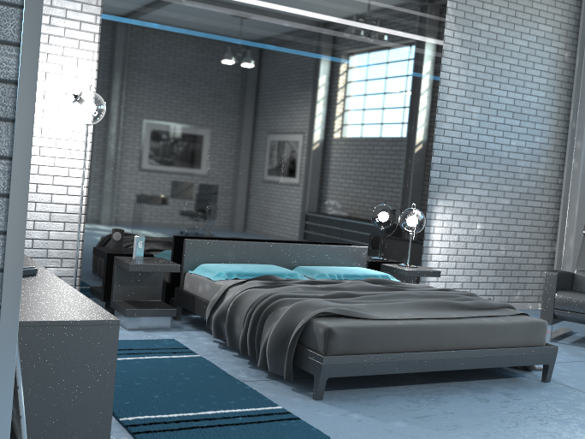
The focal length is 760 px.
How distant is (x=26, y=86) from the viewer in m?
1.44

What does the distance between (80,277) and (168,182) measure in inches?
40.5

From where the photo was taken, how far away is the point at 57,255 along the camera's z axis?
595 cm

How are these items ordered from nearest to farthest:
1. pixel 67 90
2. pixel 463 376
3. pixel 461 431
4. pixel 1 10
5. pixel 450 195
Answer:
pixel 1 10
pixel 461 431
pixel 463 376
pixel 67 90
pixel 450 195

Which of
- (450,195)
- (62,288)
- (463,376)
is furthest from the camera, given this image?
(450,195)

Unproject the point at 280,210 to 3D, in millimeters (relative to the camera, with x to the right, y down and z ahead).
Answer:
(-111, -77, 6749)

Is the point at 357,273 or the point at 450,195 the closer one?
the point at 357,273

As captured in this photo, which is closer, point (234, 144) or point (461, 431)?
point (461, 431)

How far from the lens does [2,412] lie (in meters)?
1.47

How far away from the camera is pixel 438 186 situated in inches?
308

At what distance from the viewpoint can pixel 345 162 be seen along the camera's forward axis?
278 inches

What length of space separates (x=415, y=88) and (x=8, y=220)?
6310 mm

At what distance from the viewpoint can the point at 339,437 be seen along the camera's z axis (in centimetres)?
372

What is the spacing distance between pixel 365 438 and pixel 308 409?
0.47 m

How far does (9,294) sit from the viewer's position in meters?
1.46

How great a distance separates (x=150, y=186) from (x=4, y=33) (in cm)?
475

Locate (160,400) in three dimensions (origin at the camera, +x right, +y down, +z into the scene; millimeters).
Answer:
(-694, 952, 3986)

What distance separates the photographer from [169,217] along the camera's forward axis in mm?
6230

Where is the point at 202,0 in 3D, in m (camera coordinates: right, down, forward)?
(-0.74, -1.80, 6.19)

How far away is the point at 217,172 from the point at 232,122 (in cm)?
44

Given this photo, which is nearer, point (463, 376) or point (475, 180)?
point (463, 376)

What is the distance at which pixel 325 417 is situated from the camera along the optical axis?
4020 mm

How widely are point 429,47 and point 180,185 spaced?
9.53 ft
